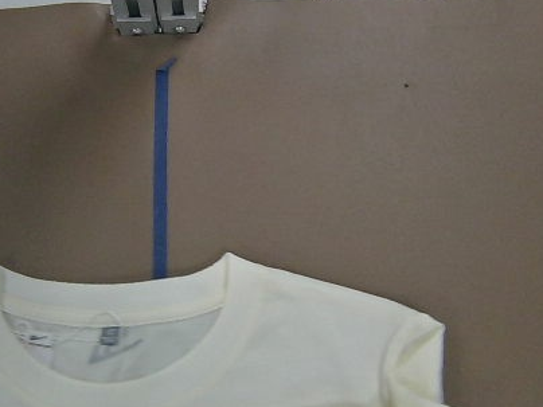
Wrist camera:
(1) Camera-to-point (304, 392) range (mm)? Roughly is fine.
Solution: 416 millimetres
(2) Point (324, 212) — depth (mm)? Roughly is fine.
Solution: 449 millimetres
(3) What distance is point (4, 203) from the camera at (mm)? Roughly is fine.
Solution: 433 millimetres
